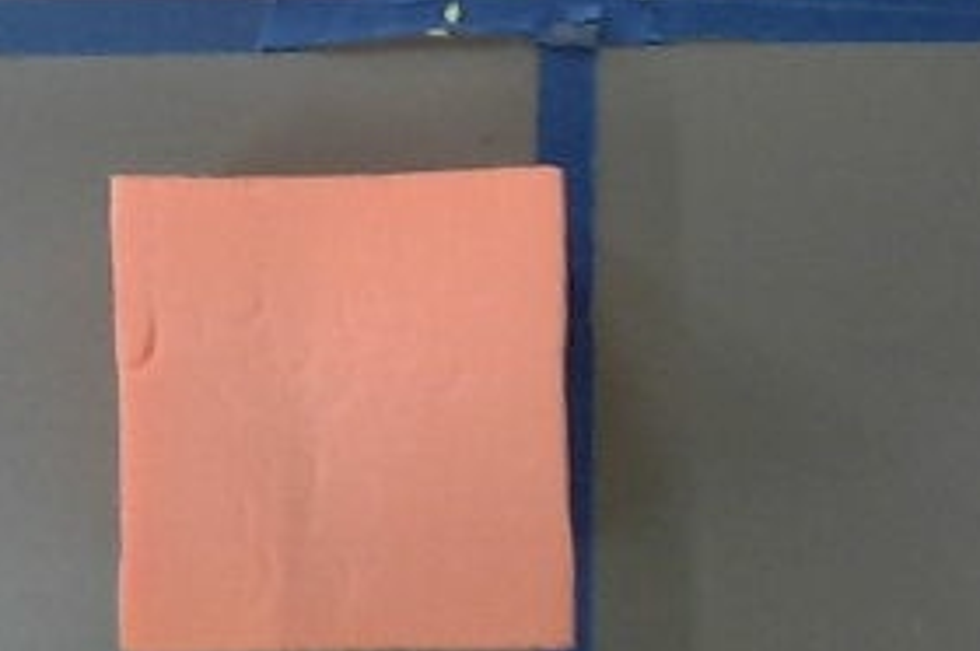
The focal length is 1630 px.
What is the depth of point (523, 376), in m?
0.22
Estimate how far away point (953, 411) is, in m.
0.27
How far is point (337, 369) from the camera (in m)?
0.22
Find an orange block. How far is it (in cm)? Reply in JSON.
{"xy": [334, 344], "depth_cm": 21.7}
